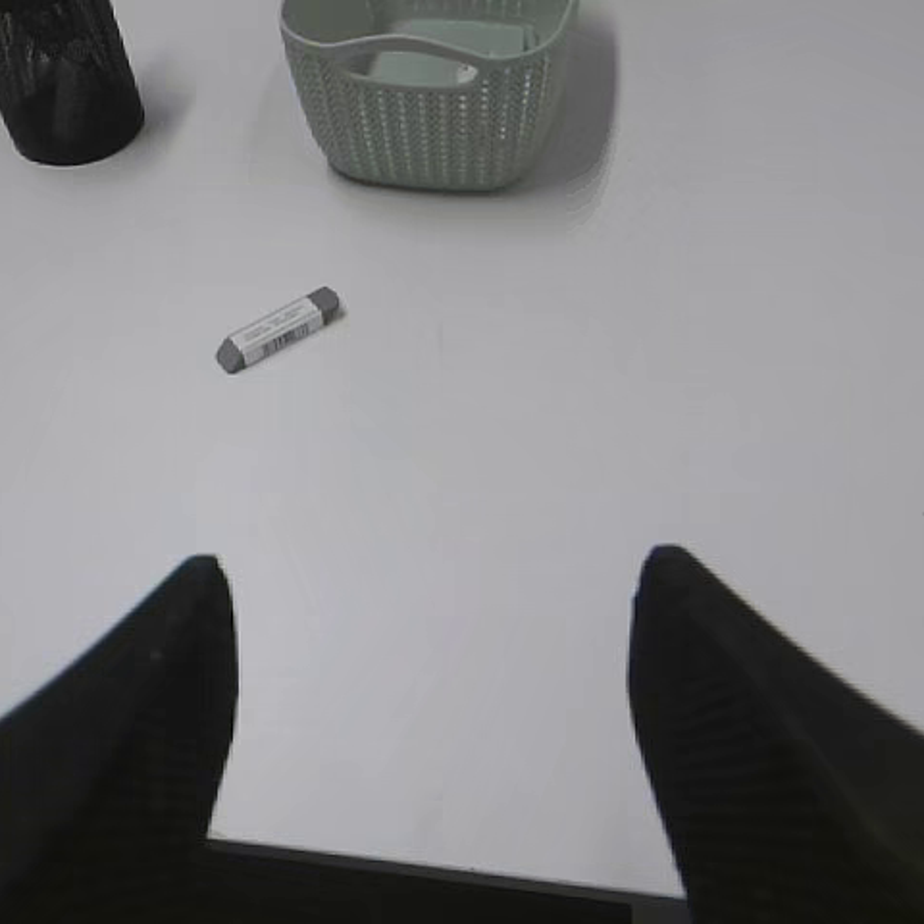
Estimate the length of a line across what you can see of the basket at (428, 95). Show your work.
True span: about 13.5 cm
Edge pixels: (299, 95), (561, 95)
Apparent span = 561 - 299 = 262 px
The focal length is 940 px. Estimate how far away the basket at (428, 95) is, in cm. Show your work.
Distance from the camera = focal length * true span / apparent span = 940 * 13.5 / 262 = 48.4 cm
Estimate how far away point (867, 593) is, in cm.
36.4
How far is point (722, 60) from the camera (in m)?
0.589
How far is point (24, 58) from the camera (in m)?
0.499
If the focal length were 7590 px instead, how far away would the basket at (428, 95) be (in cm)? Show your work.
Distance from the camera = focal length * true span / apparent span = 7590 * 13.5 / 262 = 391.1 cm
